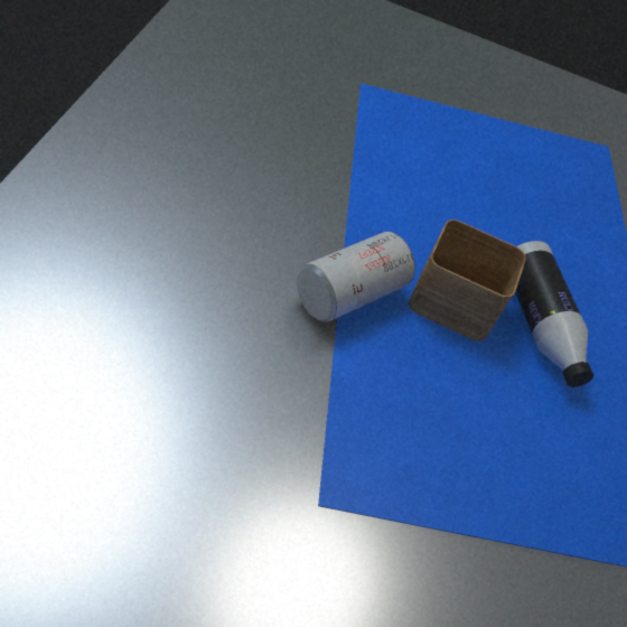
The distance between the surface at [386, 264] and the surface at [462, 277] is 138 millimeters.
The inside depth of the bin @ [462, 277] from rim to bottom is 78 millimeters.
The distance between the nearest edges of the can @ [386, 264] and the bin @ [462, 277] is 7 millimeters.
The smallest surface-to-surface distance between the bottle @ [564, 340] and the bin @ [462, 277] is 13 millimeters.
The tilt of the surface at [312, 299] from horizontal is 90°.
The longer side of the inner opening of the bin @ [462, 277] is 94 millimeters.
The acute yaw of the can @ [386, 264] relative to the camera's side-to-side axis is 37°.
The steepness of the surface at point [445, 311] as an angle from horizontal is 90°.
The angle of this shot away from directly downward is 41°.
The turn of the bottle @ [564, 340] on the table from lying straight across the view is 80°.
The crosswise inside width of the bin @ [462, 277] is 81 millimeters.
